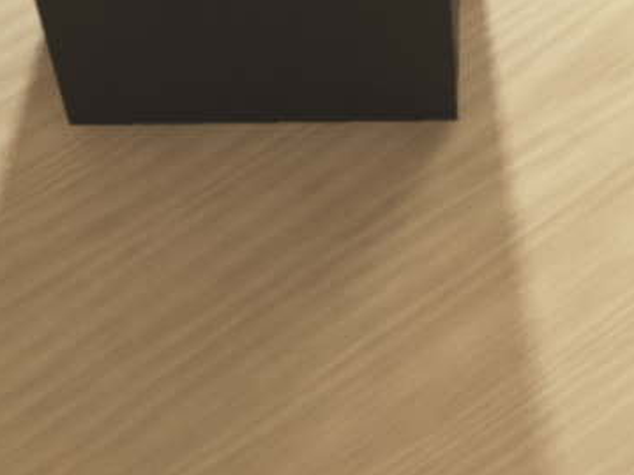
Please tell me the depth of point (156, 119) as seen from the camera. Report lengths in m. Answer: roughly 0.817 m
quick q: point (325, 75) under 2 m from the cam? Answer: yep
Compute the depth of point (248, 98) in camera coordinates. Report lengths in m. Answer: roughly 0.806 m
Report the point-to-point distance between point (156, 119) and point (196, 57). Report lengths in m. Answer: roughly 0.036 m
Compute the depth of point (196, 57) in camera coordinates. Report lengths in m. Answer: roughly 0.789 m
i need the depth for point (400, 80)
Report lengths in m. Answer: roughly 0.795 m
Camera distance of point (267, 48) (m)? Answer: roughly 0.784 m
